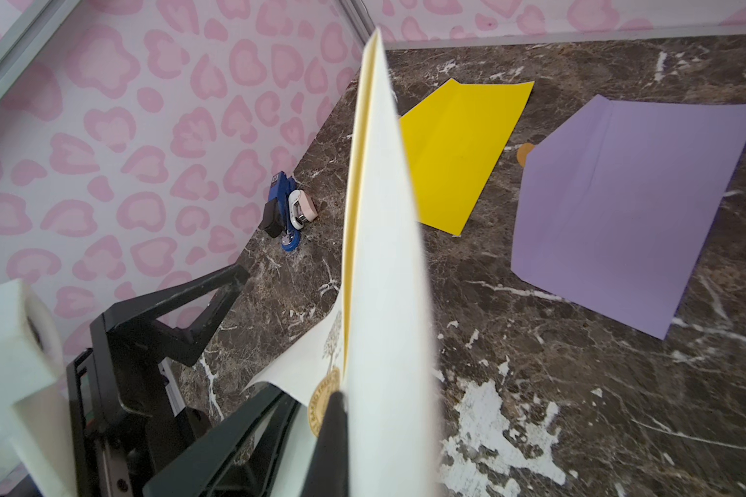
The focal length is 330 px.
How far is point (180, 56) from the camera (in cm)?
51.8
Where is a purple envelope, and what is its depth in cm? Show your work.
Position in the image: (628, 174)
Opposite edges: (573, 301), (655, 103)
Span in the image = sqrt((655 - 573)^2 + (301 - 103)^2) = 214 px
Actual span: about 21.8 cm
Depth = focal length * actual span / span in the image = 330 * 21.8 / 214 = 33.6 cm
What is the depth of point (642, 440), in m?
0.246
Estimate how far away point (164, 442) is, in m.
0.161
